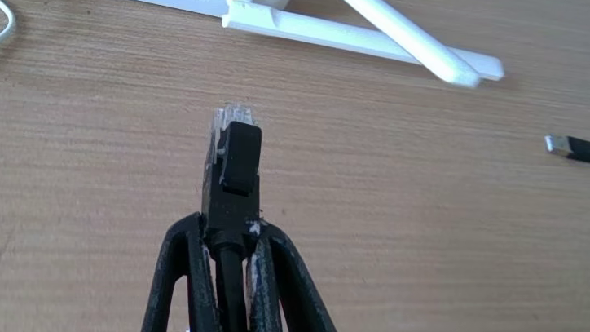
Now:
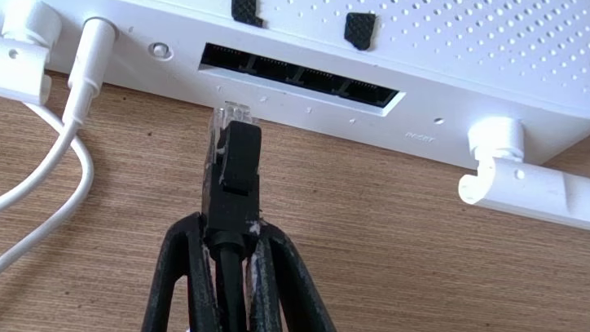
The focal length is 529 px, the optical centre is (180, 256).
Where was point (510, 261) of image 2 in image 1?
[261, 67]
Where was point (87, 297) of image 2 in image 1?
[17, 81]
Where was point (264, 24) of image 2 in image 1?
out of view
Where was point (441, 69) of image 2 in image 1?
out of view
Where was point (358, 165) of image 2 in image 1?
[171, 19]
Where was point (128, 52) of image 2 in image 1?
out of view
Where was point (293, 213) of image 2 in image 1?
[133, 42]
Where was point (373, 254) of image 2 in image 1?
[180, 63]
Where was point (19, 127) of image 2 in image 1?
out of view
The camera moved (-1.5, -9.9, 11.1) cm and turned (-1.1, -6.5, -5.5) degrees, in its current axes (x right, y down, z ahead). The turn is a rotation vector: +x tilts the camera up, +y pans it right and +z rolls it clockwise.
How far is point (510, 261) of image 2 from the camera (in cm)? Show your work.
Match in image 1: (261, 67)
Lens distortion: small
Corrected for the turn = (261, 67) rotated by (1.1, 6.5, 5.5) degrees = (344, 62)
Disparity in y = 62 - 261 = -199 px
Pixels from centre = 62 - 256 = -194 px
Depth = (focal length * move down - pixels from centre * move ahead) / disparity = (529 * (-9.9) - (-194) * 11.1) / (-199) = (-5237.1 - (-2153.4)) / (-199) = -3083.7 / (-199) = 15.5 cm
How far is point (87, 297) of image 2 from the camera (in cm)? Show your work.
Match in image 1: (17, 81)
Lens distortion: small
Corrected for the turn = (17, 81) rotated by (1.1, 6.5, 5.5) degrees = (97, 63)
Disparity in y = 63 - 297 = -234 px
Pixels from centre = 63 - 256 = -193 px
Depth = (focal length * move down - pixels from centre * move ahead) / disparity = (529 * (-9.9) - (-193) * 11.1) / (-234) = (-5237.1 - (-2142.3)) / (-234) = -3094.8 / (-234) = 13.2 cm
